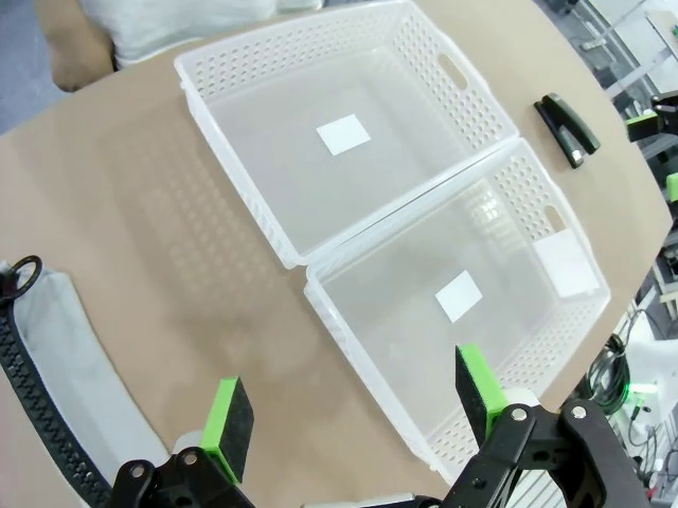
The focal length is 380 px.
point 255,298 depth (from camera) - 0.331 m
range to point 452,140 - 0.443 m
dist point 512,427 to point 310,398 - 0.256 m
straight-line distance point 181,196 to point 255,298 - 0.116 m
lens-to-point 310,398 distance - 0.324 m
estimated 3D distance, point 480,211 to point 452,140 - 0.095 m
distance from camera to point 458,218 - 0.419 m
